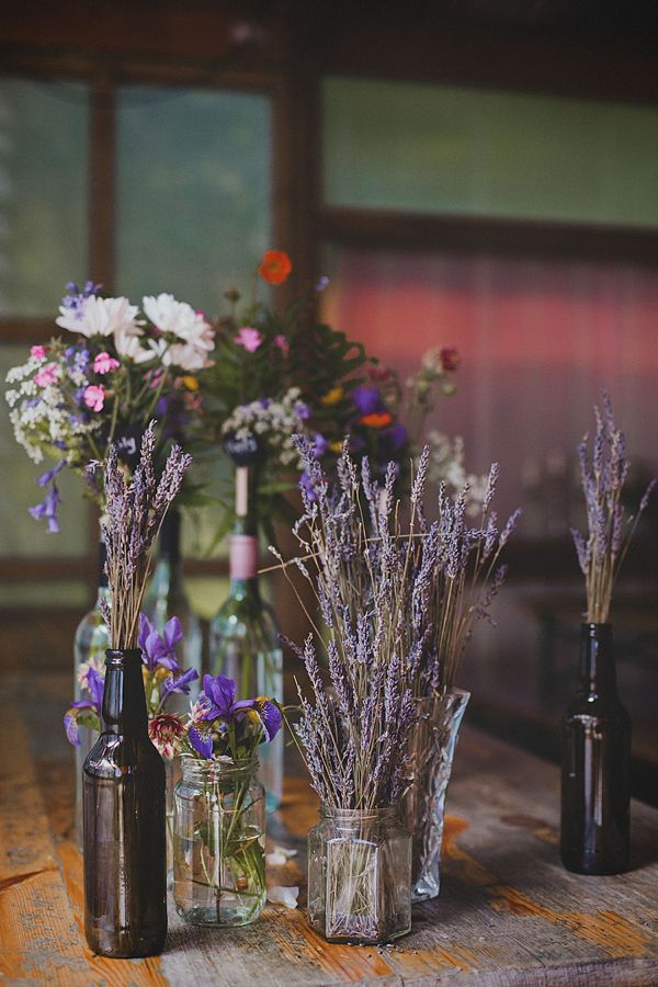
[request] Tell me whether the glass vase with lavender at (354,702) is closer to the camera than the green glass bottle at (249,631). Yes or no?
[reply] Yes
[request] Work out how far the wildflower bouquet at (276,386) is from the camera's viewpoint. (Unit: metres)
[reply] 1.76
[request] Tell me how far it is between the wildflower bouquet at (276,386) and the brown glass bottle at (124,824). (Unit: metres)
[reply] 0.61
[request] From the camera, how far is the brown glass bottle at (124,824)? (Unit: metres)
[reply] 1.27
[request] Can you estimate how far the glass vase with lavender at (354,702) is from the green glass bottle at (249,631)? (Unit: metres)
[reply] 0.39
